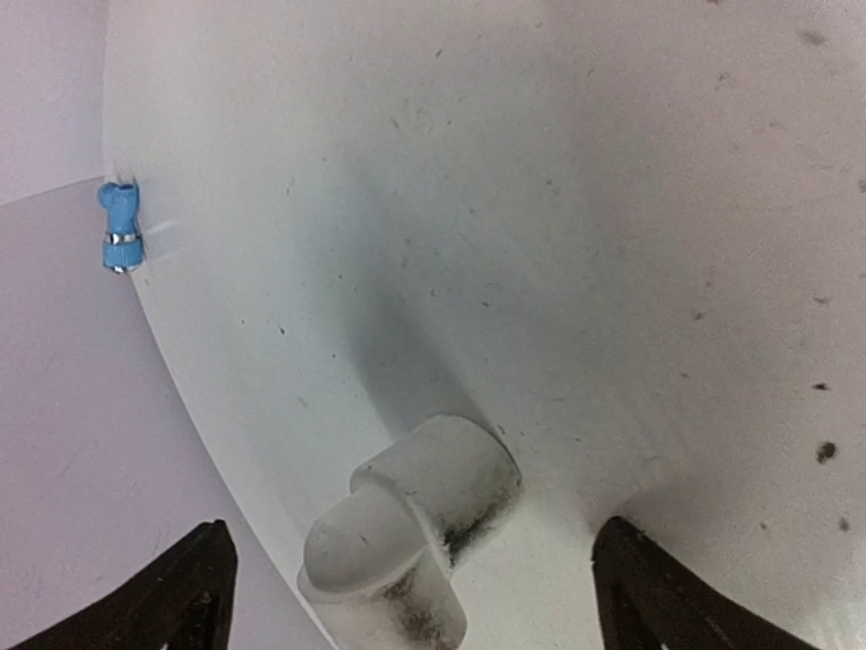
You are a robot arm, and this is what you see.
Input: If this shot were displayed unmirrored, unlike a selfie preview, is the blue faucet on the left or right of the white fitting?
Output: Left
Input: First claim: the white fitting is not nearer the camera than the blue faucet. Second claim: the blue faucet is not nearer the camera than the white fitting. Which is accurate, the first claim or the second claim?
Output: The second claim
Input: Judging sizes from this photo as if everything were the same distance away, would you overestimate or underestimate the size of the white fitting relative to the blue faucet?
Output: Overestimate
Input: Pick the item nearer the photo's left edge: the blue faucet or the white fitting?
Output: The blue faucet
